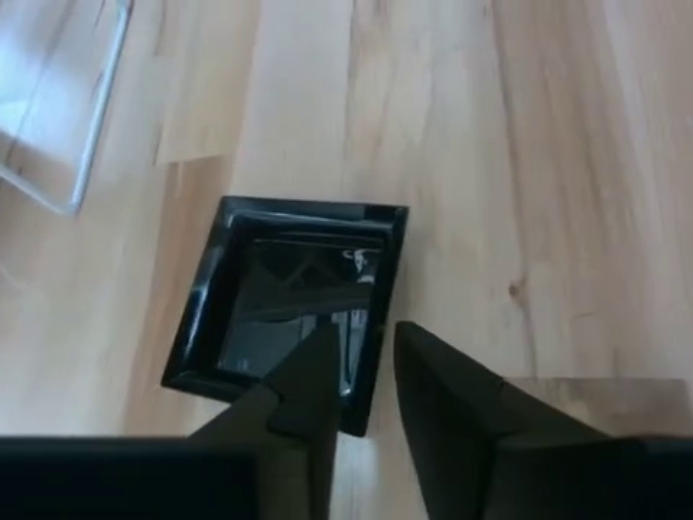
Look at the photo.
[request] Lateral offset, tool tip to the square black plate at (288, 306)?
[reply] left: 21 mm
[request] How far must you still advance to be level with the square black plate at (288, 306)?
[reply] 28 mm
